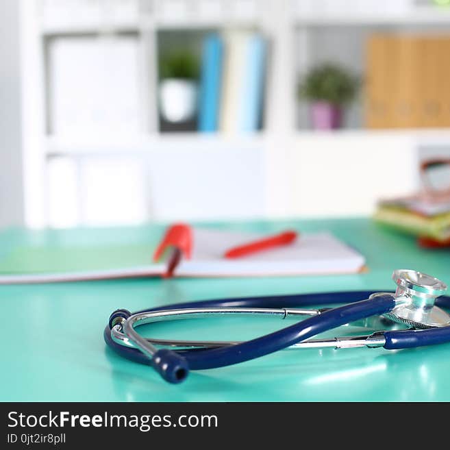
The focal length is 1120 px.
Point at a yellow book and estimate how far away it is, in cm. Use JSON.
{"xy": [446, 220], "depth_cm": 146.5}
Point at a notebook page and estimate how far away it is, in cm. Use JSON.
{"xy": [268, 259], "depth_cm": 134.2}
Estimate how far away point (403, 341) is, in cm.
90.4
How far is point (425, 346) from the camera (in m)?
0.935
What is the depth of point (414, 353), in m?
0.929
